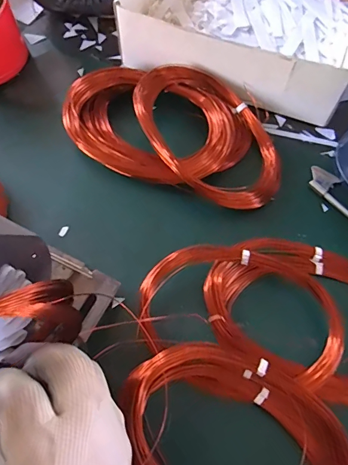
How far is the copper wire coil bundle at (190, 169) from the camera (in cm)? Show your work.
Edges: (65, 97), (281, 164)
Real size ≈ 22.7 cm
Size in the image = sqrt((281 - 65)^2 + (164 - 97)^2) = 226 px
Focal length ≈ 400 px
Distance from the camera = focal length * real size / size in the image = 400 * 22.7 / 226 = 40.2 cm
